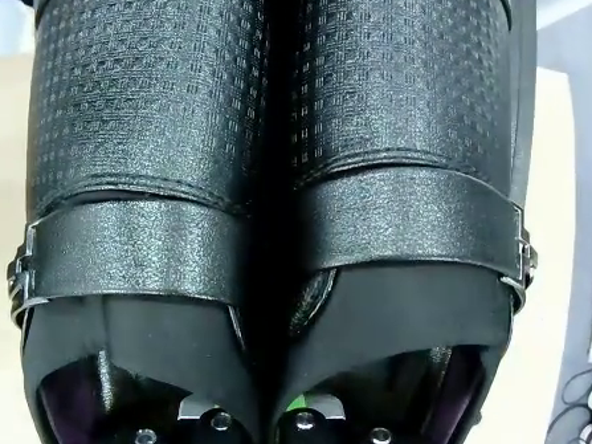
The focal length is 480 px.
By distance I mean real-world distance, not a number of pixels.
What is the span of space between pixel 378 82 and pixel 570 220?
0.876ft

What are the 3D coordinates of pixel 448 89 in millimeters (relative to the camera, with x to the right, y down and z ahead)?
(39, -33, 114)

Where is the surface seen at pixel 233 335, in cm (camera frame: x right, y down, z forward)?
(-1.4, 2.6, 10.8)

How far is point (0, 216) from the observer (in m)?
0.262

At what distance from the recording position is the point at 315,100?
122 millimetres

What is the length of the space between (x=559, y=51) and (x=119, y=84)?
4.789 feet

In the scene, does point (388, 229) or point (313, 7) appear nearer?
point (388, 229)

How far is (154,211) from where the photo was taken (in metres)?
0.106

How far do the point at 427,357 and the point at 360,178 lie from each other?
1.89 inches

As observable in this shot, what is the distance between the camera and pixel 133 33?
11.1 centimetres

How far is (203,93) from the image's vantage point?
11.6cm

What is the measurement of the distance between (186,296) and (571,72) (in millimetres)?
1477

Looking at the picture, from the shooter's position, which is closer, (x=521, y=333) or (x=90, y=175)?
(x=90, y=175)

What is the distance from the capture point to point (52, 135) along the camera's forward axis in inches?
4.45

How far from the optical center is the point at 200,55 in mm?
116

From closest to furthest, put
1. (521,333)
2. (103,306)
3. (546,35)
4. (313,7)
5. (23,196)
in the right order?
(103,306)
(313,7)
(23,196)
(521,333)
(546,35)

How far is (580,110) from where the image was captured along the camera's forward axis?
4.024 ft

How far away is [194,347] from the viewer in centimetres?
10.2

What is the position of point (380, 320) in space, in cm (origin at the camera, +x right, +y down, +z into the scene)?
(1.9, 2.1, 10.1)

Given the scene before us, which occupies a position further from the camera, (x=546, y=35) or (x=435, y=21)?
(x=546, y=35)

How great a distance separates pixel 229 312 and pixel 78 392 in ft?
0.147

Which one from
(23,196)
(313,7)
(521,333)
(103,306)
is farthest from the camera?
(521,333)

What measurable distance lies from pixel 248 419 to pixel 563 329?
301mm
